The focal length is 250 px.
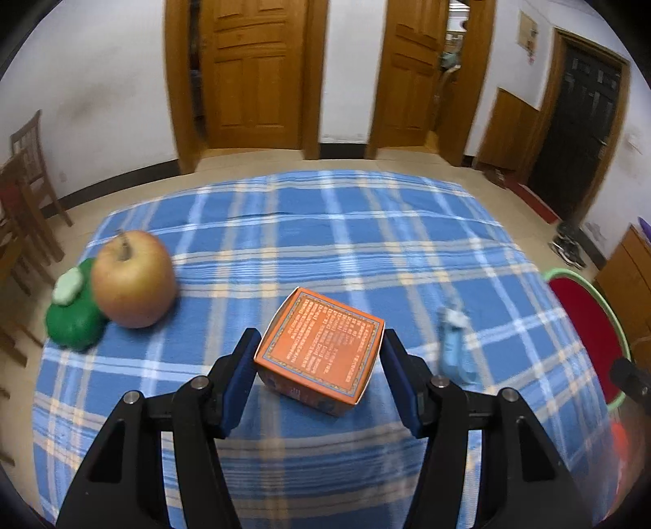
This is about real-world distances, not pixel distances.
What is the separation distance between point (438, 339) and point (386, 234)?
0.115 meters

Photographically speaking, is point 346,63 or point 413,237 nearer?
point 413,237

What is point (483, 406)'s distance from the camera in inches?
2.47

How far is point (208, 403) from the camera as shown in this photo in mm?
67

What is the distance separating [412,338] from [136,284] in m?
0.187

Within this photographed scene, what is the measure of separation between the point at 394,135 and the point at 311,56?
1078 mm

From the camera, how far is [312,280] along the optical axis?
195 millimetres

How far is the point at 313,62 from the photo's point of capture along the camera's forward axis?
1.143 meters

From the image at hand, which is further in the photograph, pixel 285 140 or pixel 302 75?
pixel 285 140

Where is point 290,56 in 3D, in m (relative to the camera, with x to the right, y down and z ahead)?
(-0.213, -1.436, 1.224)

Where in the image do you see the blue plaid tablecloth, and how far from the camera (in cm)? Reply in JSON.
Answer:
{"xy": [309, 228], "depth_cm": 23.6}

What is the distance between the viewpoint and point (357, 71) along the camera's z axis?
1214 mm

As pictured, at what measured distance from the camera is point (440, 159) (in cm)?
198.0

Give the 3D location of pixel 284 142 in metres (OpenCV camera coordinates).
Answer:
(-0.288, -0.967, 1.724)

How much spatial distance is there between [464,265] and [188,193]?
0.322 metres

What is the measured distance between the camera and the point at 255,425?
11.9cm

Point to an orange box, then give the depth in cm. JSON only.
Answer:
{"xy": [320, 350], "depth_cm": 10.2}

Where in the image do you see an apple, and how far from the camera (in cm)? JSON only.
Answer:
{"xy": [132, 279], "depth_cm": 12.3}

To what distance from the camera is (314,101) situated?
4.430 feet

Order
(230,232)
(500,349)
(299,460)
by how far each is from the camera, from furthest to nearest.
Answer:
1. (230,232)
2. (500,349)
3. (299,460)

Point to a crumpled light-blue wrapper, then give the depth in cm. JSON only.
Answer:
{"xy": [455, 346], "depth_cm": 15.6}
